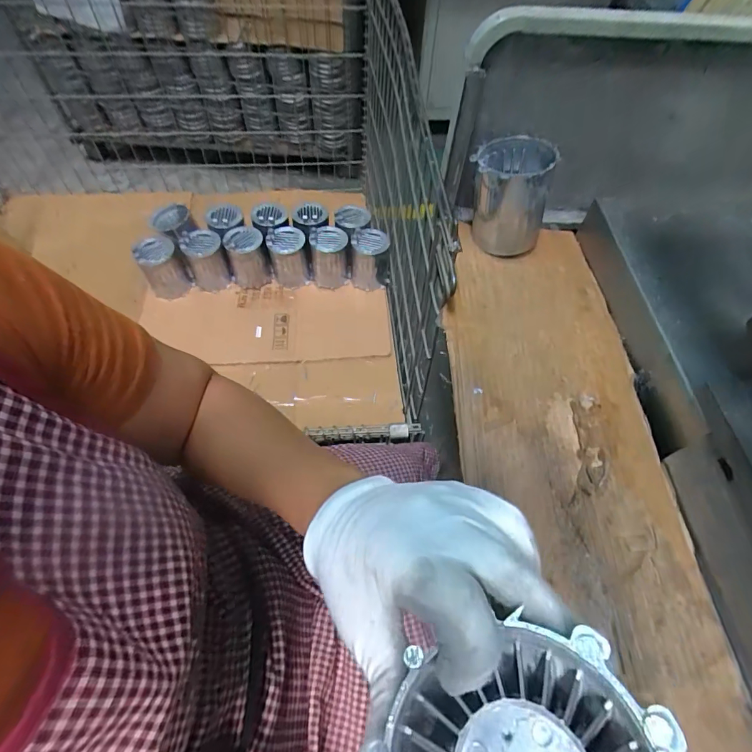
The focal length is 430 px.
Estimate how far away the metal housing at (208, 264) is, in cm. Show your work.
Edges: (195, 229), (220, 290)
Real size: about 15.3 cm
Apparent size = sqrt((220 - 195)^2 + (290 - 229)^2) = 66 px
Depth = focal length * real size / apparent size = 430 * 15.3 / 66 = 99.7 cm
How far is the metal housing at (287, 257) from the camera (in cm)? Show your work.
Edges: (284, 226), (291, 288)
Real size: about 14.9 cm
Apparent size = sqrt((291 - 284)^2 + (288 - 226)^2) = 62 px
Depth = focal length * real size / apparent size = 430 * 14.9 / 62 = 103.3 cm
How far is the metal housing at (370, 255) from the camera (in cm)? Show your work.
Edges: (370, 228), (370, 290)
Real size: about 15.1 cm
Apparent size = 290 - 228 = 62 px
Depth = focal length * real size / apparent size = 430 * 15.1 / 62 = 104.7 cm
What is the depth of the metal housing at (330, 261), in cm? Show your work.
Edges: (328, 225), (328, 289)
Real size: about 15.2 cm
Apparent size = 289 - 225 = 64 px
Depth = focal length * real size / apparent size = 430 * 15.2 / 64 = 102.1 cm
